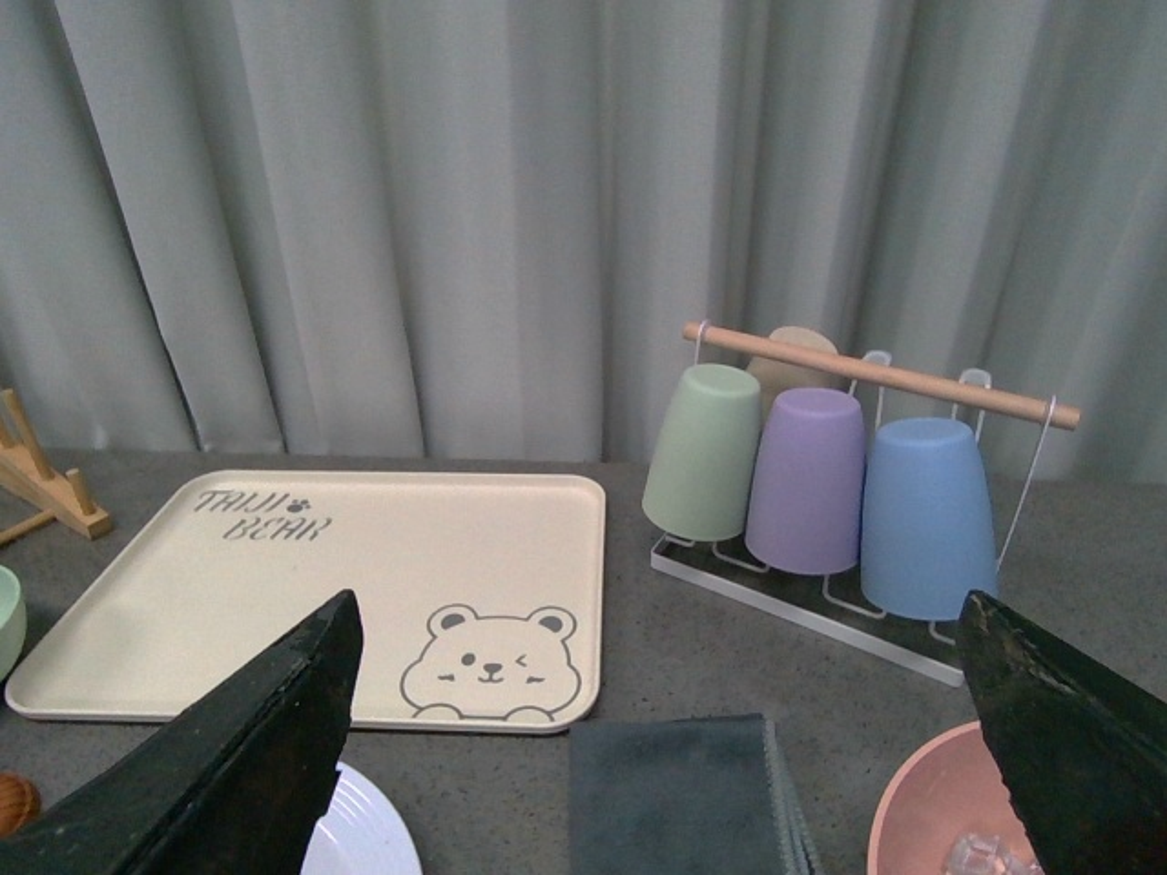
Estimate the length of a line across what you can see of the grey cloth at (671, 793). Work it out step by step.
True span ≈ 12.1 cm
Endpoints: (569, 793), (795, 793)
Span in pixels = 795 − 569 = 226 px
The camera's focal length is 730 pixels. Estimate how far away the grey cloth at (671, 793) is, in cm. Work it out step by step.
Depth = focal length × true span ÷ span in pixels = 730 × 12.1 ÷ 226 = 39.1 cm
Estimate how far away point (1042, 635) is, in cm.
8.8
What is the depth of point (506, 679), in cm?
46.9
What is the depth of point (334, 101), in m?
0.542
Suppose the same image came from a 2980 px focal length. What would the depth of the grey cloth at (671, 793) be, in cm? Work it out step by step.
Depth = focal length × true span ÷ span in pixels = 2980 × 12.1 ÷ 226 = 159.5 cm
